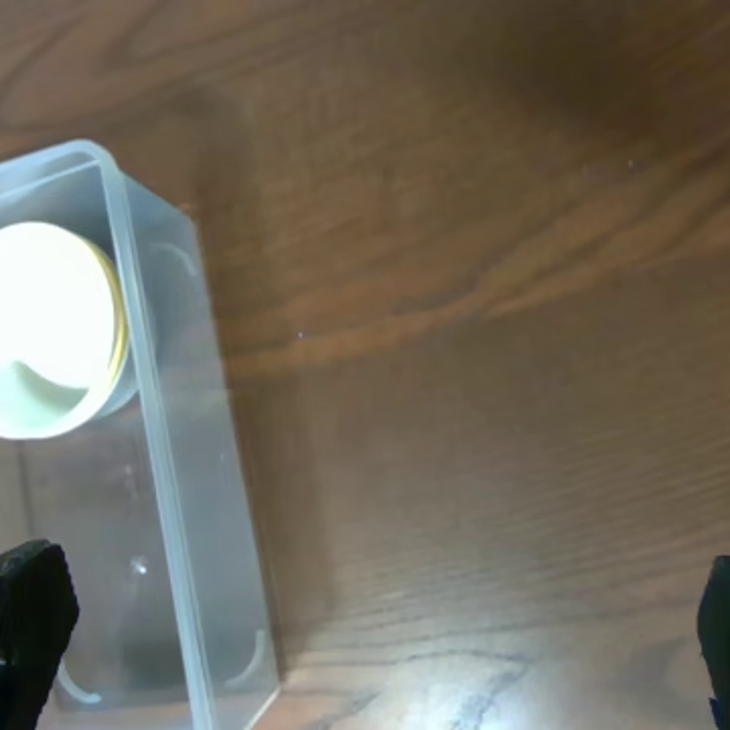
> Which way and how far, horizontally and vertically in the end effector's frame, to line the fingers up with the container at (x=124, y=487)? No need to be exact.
16 centimetres to the left, 17 centimetres down.
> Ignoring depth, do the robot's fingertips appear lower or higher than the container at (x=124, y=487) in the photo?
Lower.
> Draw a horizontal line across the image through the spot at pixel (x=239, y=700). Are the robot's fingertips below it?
No.
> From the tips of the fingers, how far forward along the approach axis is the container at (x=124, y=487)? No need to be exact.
About 27 centimetres.
